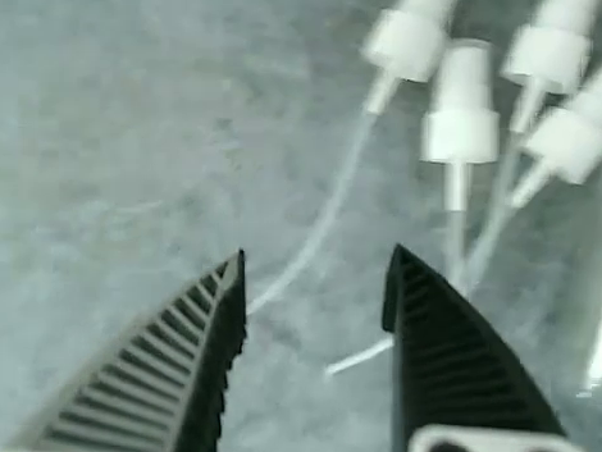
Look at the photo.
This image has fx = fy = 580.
farther from camera: the surface at (559, 21) than the surface at (46, 287)? (yes/no) -> No
What depth does the camera see the surface at (4, 424) at (centimeters)? Reply in plain English. -> I'd say 26.5 cm.
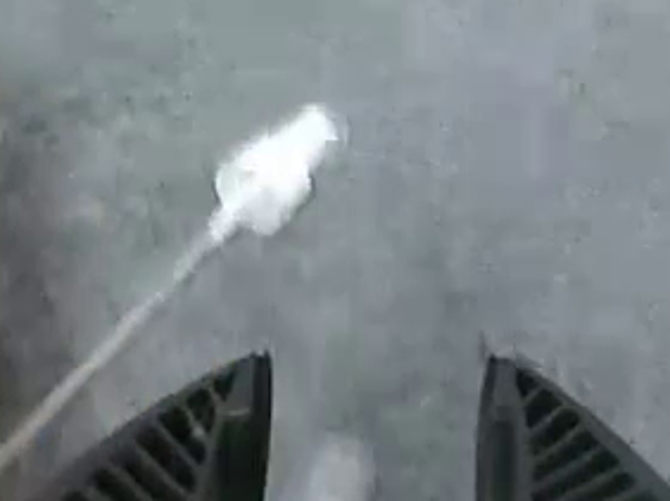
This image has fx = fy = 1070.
farther from camera: the surface at (281, 5) than the surface at (623, 392)? (yes/no) -> Yes
What depth does the camera see the surface at (62, 340) at (centimeters)? Reply in plain English. -> I'd say 28.7 cm.
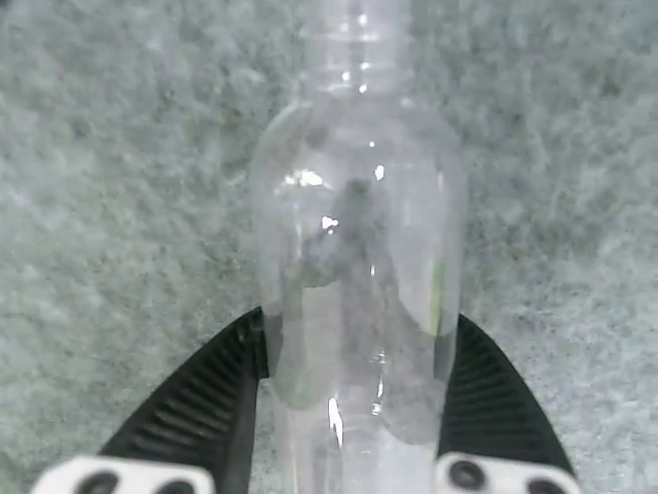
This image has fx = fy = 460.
farther from camera: the surface at (160, 343) than the surface at (365, 133)? (yes/no) -> Yes
What depth does the camera see the surface at (444, 134) at (centimeters)? Reply in plain English. -> I'd say 10.6 cm.
